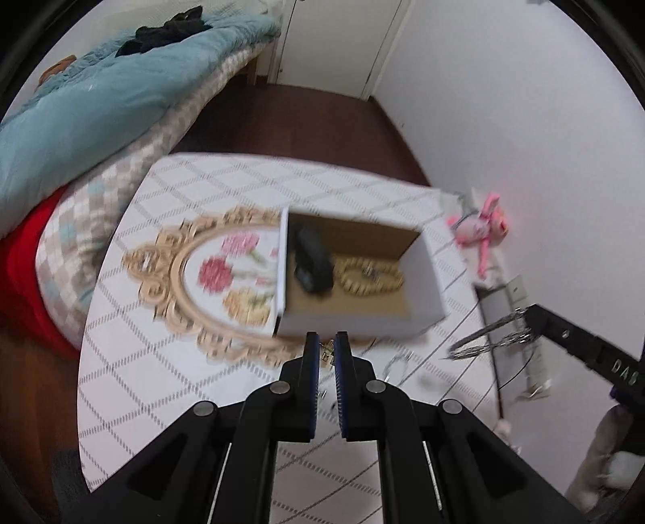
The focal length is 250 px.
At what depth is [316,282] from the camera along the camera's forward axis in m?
0.270

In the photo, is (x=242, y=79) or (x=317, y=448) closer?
(x=317, y=448)

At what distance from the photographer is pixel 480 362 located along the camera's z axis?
0.301m

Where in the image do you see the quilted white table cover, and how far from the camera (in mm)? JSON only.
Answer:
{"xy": [161, 383], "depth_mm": 194}

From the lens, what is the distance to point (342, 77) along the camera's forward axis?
65.35 inches

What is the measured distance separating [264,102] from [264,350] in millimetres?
1776

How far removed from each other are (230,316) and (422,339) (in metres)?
0.239

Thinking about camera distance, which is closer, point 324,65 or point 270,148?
point 270,148

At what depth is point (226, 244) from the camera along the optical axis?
294 mm

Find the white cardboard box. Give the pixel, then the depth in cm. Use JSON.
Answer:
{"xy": [363, 323], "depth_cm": 22.8}

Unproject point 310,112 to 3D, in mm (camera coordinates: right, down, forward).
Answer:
(-99, -1128, 1461)

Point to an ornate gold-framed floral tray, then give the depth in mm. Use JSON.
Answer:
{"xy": [210, 290], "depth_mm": 259}

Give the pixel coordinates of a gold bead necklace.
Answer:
(369, 276)

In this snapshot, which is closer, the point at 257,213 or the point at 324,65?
the point at 257,213

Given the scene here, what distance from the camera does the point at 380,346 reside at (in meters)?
0.280

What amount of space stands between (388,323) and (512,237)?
79.4 centimetres

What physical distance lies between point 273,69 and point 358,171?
136.9 centimetres

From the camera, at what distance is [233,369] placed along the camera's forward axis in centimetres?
22.5

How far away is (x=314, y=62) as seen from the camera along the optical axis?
1.506 meters

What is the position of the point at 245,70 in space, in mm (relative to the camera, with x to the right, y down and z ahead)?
(-658, -1699, 1470)

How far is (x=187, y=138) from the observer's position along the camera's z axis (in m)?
1.022
